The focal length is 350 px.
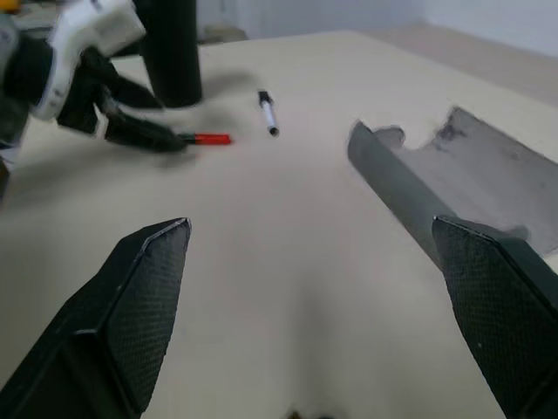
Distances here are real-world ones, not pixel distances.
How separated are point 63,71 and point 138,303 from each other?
255 millimetres

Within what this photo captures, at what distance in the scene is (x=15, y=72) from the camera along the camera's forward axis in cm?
23.9

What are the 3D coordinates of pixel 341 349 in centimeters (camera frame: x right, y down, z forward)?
(3.3, 7.0, 17.1)

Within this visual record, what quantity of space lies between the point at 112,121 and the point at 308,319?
224mm

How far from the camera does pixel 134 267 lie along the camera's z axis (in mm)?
66

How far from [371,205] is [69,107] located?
0.25 metres

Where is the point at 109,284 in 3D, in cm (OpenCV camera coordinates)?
(-3.0, 1.4, 6.2)

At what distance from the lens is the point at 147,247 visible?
0.07m

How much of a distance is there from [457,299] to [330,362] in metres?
0.10

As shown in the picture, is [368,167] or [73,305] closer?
[73,305]

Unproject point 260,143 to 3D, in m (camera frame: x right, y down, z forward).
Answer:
(-0.015, -0.065, 0.342)

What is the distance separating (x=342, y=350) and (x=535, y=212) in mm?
186

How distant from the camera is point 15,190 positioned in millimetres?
293

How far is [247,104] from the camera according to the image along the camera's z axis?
1.383 ft

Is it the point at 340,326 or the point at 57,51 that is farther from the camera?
the point at 57,51

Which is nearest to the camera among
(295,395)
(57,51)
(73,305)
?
(73,305)

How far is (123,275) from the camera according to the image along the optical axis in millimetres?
64

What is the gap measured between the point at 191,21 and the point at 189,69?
0.05 metres

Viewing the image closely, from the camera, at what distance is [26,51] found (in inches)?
9.44

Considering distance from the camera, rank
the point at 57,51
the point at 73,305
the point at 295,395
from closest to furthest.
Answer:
the point at 73,305 → the point at 295,395 → the point at 57,51

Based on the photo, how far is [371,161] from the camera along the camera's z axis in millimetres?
287

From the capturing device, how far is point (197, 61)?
1.347 ft

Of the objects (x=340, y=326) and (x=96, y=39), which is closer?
(x=340, y=326)
